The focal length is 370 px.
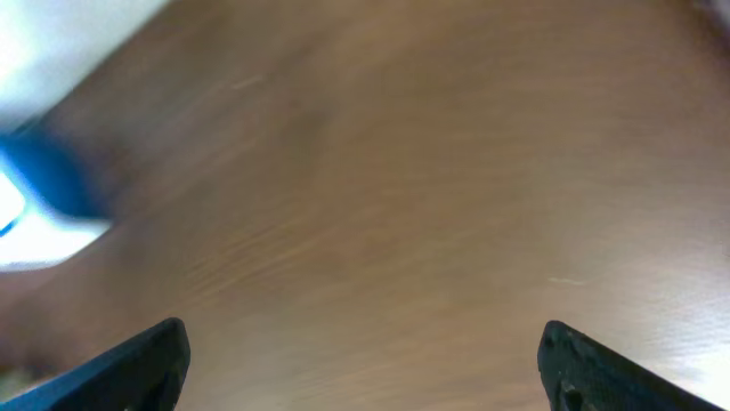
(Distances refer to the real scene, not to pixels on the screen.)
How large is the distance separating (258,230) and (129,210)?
14.8 centimetres

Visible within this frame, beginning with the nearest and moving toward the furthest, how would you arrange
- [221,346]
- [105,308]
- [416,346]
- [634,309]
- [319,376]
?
[634,309], [416,346], [319,376], [221,346], [105,308]

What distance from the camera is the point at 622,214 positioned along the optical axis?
22.8 centimetres

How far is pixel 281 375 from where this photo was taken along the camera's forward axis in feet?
1.046

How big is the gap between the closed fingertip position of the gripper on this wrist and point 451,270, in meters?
0.182

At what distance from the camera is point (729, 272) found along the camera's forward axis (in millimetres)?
213

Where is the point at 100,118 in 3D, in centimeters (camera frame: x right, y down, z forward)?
(-25.9, -8.5, 36.3)

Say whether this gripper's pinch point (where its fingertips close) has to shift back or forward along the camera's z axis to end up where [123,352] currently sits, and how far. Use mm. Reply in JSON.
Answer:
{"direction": "back", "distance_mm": 22}

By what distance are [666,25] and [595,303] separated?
17.1cm

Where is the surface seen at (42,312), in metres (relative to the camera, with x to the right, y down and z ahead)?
(-0.363, 0.122, 0.416)

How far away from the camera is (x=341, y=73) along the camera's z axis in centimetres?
28.0

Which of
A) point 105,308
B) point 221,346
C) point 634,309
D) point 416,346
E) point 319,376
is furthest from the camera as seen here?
point 105,308

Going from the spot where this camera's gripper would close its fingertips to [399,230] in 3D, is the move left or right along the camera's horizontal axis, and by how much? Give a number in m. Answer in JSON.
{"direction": "right", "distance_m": 0.028}

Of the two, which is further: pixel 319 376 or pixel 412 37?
pixel 319 376

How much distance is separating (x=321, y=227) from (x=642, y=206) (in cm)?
21.7

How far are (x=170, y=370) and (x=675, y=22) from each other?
0.296 meters

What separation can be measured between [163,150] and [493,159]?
28.8 cm

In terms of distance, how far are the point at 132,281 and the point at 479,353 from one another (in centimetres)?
33.1

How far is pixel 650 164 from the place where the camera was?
221 mm

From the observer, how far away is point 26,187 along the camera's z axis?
31.7 cm

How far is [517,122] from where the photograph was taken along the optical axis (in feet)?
0.798

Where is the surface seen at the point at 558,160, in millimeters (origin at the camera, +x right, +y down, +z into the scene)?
(126, -28, 237)

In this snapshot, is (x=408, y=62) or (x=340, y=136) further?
(x=340, y=136)

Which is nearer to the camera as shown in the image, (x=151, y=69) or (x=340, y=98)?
(x=340, y=98)

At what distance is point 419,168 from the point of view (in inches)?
10.48

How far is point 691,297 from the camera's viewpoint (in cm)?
22.0

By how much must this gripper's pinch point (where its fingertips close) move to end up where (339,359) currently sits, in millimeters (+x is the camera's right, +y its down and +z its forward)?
(-18, 90, 204)
